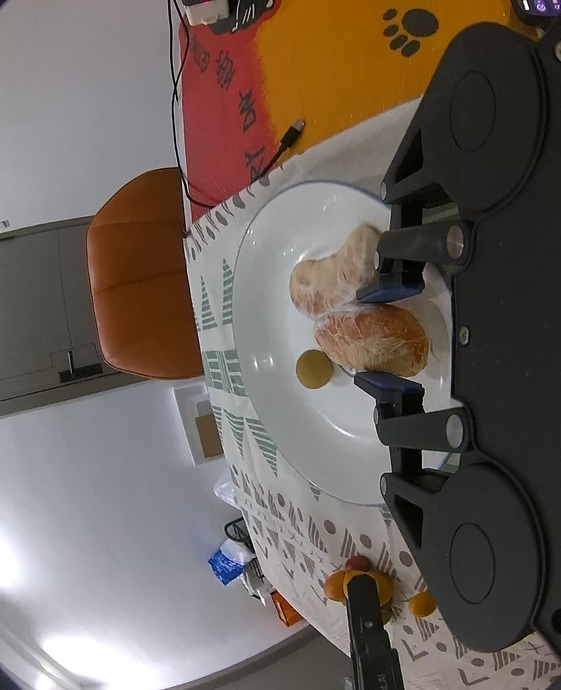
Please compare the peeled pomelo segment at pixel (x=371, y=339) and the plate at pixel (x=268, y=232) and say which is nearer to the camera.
The closer one is the peeled pomelo segment.
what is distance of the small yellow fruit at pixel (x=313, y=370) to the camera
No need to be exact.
Roughly 228 mm.
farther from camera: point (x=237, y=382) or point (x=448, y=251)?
Farther: point (x=237, y=382)
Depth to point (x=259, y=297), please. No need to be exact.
It's about 261 mm away.
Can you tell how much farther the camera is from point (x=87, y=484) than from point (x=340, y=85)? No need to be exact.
1178 mm, approximately.
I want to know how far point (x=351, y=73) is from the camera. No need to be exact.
164 mm, roughly.
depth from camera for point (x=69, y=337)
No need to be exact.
About 1338 mm from the camera.
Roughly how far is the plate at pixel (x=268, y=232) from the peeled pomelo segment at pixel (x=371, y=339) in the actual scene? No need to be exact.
~128 mm
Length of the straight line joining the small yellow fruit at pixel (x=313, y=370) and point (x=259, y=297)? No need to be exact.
I'd say 77 mm.
